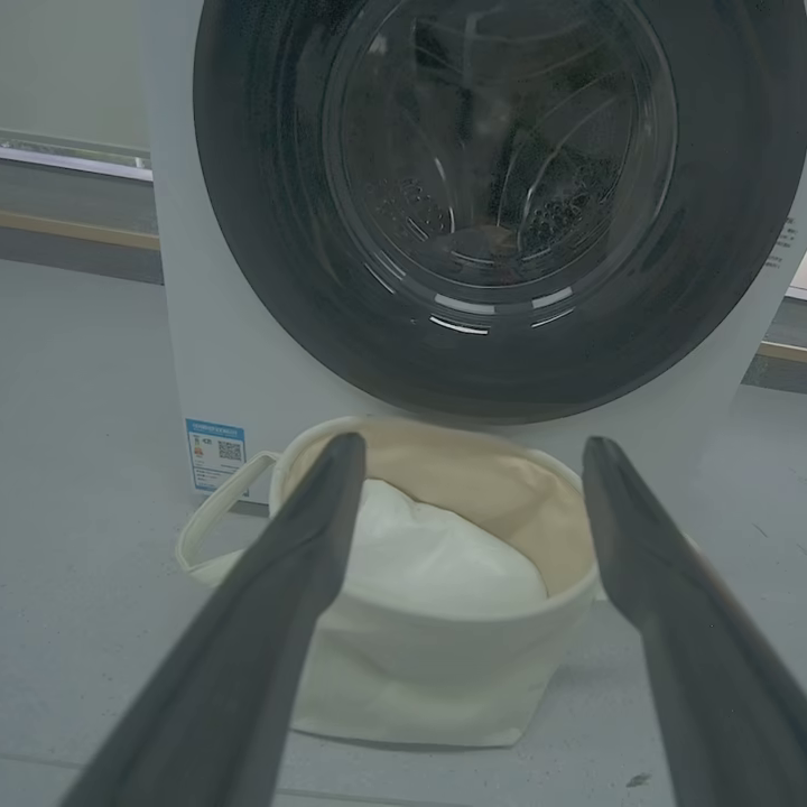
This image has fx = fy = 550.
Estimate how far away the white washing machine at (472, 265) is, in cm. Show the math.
Real span ≈ 61.0 cm
Edges: (164, 265), (796, 265)
Apparent span = 796 − 164 = 632 px
Distance = focal length × real span / apparent span = 550 × 61.0 / 632 = 53.1 cm
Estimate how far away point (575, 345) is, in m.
0.536
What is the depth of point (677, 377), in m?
0.596
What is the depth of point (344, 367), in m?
0.545
